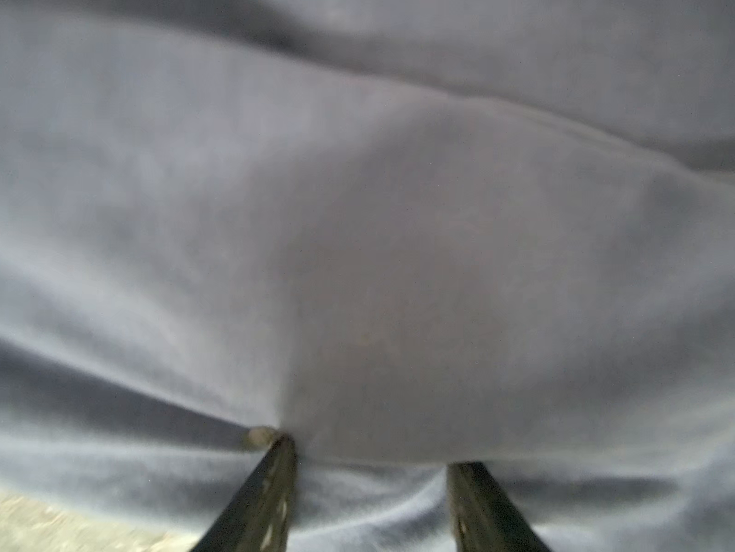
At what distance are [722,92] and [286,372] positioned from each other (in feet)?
0.365

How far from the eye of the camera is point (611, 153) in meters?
0.064

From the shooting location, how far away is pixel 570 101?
6.1 cm

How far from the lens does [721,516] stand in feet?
0.281

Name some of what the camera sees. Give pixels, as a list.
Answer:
- cloth [402, 286]

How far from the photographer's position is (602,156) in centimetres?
6.4

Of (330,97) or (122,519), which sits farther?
(122,519)

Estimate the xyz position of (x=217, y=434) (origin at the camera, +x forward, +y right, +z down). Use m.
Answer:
(0.094, -0.044, 0.044)

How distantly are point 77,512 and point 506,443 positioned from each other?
0.462 feet

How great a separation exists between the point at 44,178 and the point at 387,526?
0.125 metres

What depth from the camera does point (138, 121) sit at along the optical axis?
0.063 metres

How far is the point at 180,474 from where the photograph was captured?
9.8 centimetres

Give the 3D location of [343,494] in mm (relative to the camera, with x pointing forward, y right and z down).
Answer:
(93, -7, 61)

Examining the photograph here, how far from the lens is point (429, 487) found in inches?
3.70

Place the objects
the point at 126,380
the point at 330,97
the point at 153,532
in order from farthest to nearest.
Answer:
the point at 153,532, the point at 126,380, the point at 330,97

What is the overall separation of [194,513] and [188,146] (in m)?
0.105

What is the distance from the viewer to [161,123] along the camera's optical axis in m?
0.063

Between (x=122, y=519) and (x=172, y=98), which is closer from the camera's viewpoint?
(x=172, y=98)
